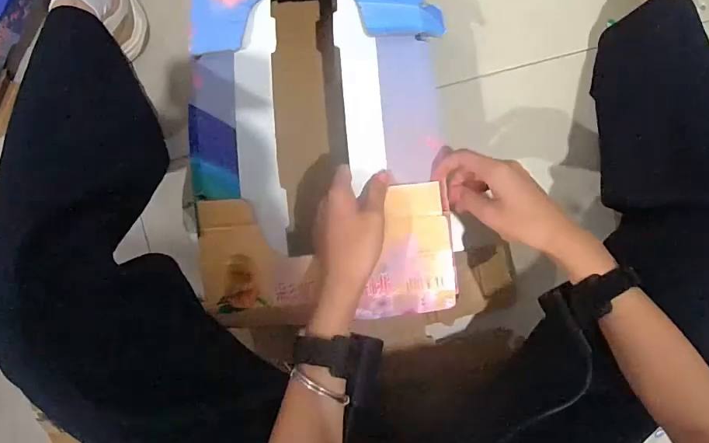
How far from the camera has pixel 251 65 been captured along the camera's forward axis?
455 mm

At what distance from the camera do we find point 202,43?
0.45 metres

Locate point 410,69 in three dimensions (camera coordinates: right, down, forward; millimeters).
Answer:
(54, -151, 455)

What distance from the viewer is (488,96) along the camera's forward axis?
0.56m

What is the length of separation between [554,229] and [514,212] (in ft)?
0.12

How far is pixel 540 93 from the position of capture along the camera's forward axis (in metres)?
0.55

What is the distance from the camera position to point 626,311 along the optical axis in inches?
12.98

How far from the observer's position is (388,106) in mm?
462

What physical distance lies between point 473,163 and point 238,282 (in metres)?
0.26

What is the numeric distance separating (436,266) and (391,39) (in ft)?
0.75

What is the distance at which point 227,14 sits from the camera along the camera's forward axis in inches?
17.48

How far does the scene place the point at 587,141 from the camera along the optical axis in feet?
1.79

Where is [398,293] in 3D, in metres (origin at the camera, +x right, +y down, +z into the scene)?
(0.042, 0.071, 0.464)

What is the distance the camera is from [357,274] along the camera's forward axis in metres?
0.41

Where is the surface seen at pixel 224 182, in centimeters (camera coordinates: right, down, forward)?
(-13.0, -3.4, 46.1)

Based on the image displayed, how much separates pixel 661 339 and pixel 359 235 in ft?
0.87

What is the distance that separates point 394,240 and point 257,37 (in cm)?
24.4
